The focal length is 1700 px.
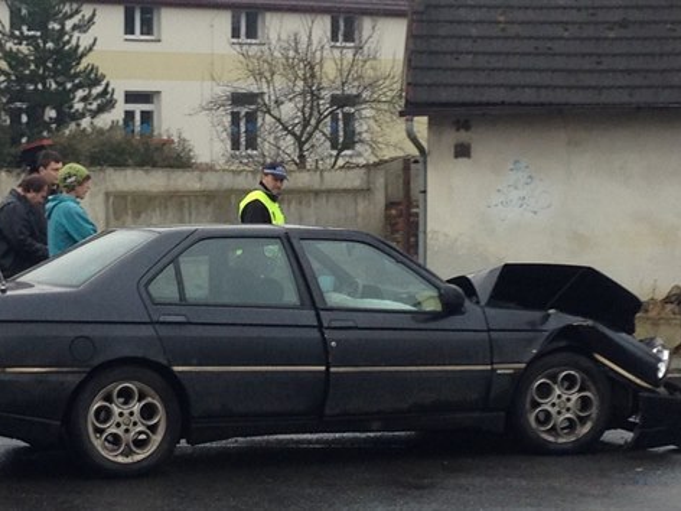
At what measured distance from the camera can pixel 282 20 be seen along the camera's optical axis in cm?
5414

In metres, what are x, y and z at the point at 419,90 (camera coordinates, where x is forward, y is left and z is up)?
(18.07, -0.84, 1.76)

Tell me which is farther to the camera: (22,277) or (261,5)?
(261,5)

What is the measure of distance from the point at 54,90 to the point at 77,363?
136 ft

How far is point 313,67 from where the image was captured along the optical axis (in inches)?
1631

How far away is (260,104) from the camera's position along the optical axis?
41.6 m

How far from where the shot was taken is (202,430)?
9.34m

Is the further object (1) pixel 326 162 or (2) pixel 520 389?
(1) pixel 326 162

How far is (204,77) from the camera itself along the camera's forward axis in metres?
53.6

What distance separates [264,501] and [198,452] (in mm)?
1798

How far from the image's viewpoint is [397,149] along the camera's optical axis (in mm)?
45732

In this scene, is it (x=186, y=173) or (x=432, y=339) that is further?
(x=186, y=173)

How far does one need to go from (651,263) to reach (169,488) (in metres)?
10.6

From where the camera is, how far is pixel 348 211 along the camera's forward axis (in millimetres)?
24189

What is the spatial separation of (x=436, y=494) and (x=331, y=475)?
2.61ft

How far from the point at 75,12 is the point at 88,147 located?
16.0 m

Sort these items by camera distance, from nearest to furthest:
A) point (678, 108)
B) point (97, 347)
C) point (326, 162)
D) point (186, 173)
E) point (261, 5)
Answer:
point (97, 347) < point (678, 108) < point (186, 173) < point (326, 162) < point (261, 5)

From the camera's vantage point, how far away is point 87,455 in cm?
903

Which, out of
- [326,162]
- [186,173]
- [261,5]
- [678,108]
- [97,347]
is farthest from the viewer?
[261,5]

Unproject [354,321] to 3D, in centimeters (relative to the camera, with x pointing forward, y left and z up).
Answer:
(966, -8, -37)

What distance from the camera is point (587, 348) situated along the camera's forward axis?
1022 cm

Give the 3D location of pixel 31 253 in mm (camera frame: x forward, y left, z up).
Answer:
(12210, 2227, 16)

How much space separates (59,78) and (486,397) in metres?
41.2
